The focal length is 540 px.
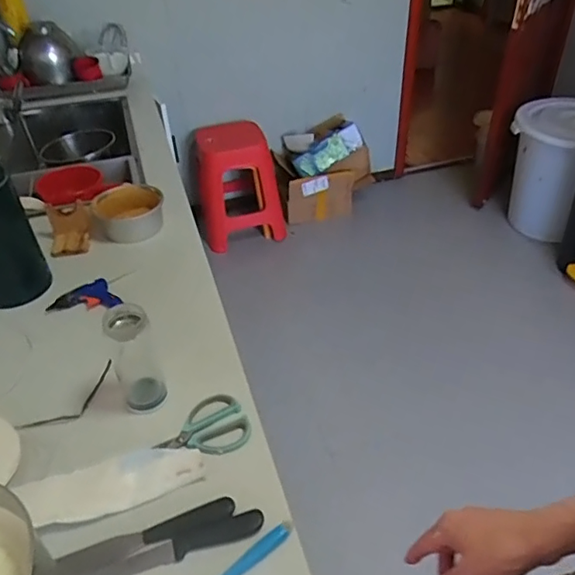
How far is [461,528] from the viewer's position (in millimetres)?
512

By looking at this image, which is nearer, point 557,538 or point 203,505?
point 557,538

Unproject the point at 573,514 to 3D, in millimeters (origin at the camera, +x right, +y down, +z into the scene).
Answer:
(234, 186, 445)

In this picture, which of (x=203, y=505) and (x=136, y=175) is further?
(x=136, y=175)

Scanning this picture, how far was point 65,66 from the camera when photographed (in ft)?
6.460

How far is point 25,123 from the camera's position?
1.939 meters

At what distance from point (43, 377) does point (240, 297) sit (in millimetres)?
1518

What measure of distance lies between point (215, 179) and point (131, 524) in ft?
6.309

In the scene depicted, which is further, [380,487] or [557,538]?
[380,487]

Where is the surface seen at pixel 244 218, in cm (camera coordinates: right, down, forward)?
(-20.7, -33.0, 261.1)

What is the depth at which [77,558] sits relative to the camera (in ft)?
2.237

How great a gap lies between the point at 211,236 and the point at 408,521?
148.3 cm

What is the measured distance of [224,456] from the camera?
30.83 inches

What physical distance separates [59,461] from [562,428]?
2.025 metres

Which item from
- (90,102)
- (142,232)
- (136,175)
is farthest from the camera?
(90,102)

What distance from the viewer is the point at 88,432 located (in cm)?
85.8

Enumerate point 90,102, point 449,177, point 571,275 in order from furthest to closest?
point 449,177 > point 571,275 > point 90,102

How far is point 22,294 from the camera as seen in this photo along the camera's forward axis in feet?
3.644

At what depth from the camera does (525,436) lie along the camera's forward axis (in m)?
2.244

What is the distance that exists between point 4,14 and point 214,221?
3.705ft

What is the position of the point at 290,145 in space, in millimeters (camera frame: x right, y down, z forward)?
(17, -691, 2639)

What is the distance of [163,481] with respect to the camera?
0.755m

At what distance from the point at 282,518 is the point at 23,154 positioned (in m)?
1.672
